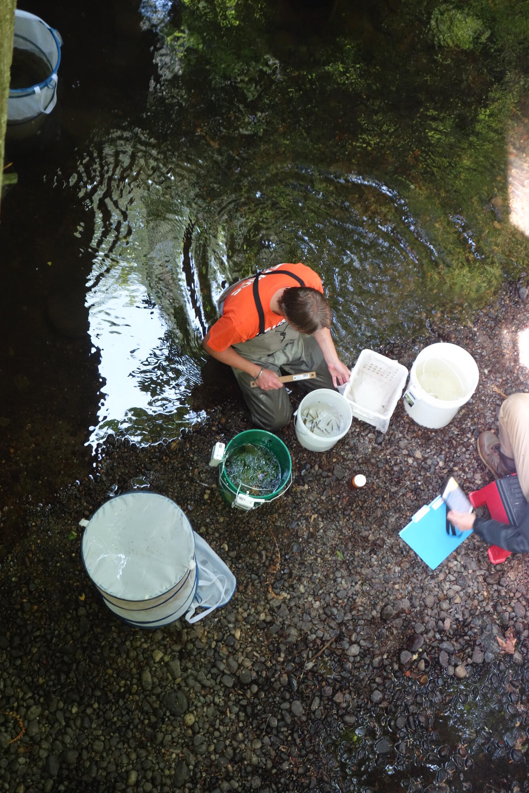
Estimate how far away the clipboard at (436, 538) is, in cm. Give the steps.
Edges: (400, 537), (441, 497)
Physical size: about 26.6 cm
Apparent size = sqrt((441 - 400)^2 + (537 - 497)^2) = 57 px
Focal length: about 1170 px
Depth = focal length * physical size / apparent size = 1170 * 26.6 / 57 = 546.0 cm
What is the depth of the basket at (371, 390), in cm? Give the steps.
Edges: (387, 357), (360, 420)
Physical size: about 32.8 cm
Apparent size = sqrt((387 - 360)^2 + (420 - 357)^2) = 69 px
Depth = focal length * physical size / apparent size = 1170 * 32.8 / 69 = 556.2 cm
